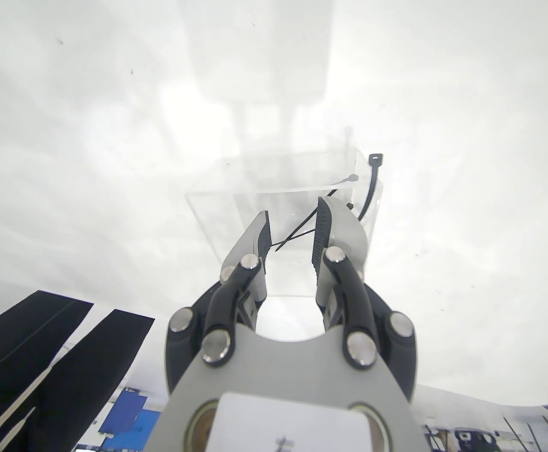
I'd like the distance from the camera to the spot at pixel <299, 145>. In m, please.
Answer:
about 0.117 m
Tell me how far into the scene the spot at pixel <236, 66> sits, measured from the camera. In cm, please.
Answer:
about 9.6 cm
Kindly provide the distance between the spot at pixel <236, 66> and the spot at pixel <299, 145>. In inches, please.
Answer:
about 2.0 in
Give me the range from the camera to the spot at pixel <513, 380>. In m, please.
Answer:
about 0.318 m
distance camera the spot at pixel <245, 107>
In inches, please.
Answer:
about 4.2 in
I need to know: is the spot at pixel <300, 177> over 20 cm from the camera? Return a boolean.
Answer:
false
